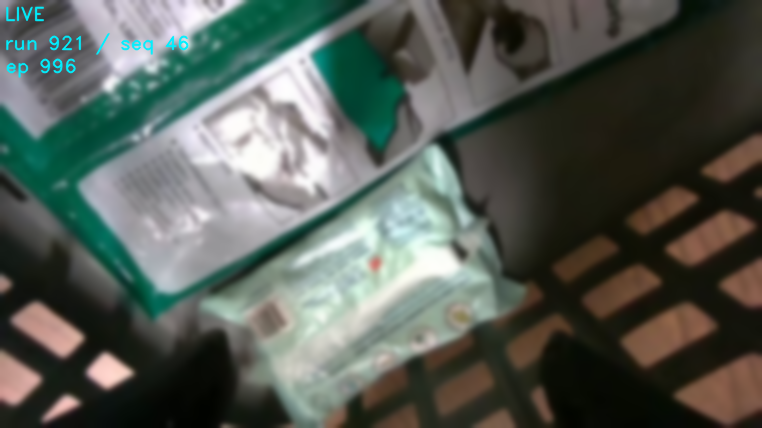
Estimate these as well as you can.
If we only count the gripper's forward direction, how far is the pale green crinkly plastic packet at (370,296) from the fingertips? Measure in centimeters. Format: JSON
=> {"answer_cm": 6.3}
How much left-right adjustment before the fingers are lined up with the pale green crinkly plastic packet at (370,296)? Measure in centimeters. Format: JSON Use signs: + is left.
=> {"left_cm": 0.5}
